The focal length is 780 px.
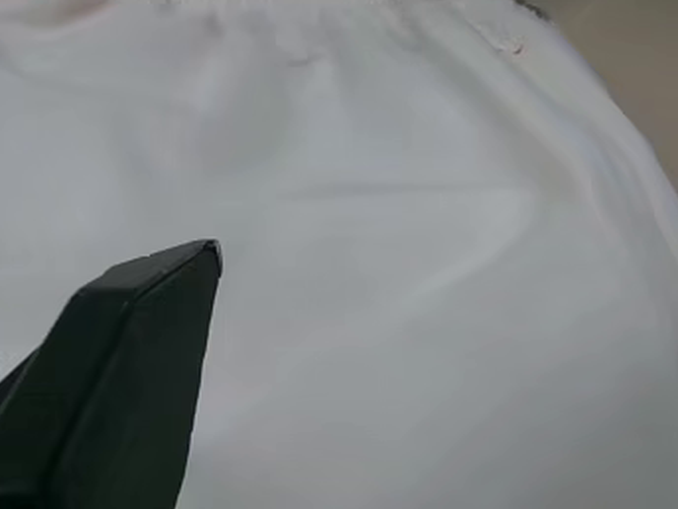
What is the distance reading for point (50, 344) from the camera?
0.240 ft

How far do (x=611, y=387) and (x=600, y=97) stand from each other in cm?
10.4

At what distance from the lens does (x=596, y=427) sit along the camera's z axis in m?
0.18

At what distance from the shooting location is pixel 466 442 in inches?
6.83

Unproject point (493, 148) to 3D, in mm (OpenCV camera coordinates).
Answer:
(48, -33, 237)

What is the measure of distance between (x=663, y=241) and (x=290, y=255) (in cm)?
10.5

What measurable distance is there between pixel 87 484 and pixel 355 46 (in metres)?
0.22

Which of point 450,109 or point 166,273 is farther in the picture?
point 450,109

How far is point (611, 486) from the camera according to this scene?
0.547ft

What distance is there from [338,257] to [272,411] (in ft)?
0.15

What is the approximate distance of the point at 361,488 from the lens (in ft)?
0.55

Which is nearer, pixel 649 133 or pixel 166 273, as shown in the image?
pixel 166 273

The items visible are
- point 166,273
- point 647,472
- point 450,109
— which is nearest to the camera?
point 166,273

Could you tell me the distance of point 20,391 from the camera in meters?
0.07

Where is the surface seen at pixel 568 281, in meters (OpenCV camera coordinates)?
(0.061, 0.007, 0.204)

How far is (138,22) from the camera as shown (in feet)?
0.89

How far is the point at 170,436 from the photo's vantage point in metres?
0.09

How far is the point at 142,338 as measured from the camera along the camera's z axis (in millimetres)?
77

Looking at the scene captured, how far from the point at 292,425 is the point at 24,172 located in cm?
10.8

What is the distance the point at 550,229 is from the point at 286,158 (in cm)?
7.8

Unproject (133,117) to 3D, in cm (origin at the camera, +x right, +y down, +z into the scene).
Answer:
(-6.1, -4.1, 23.7)

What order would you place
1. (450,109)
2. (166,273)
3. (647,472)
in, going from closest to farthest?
(166,273), (647,472), (450,109)
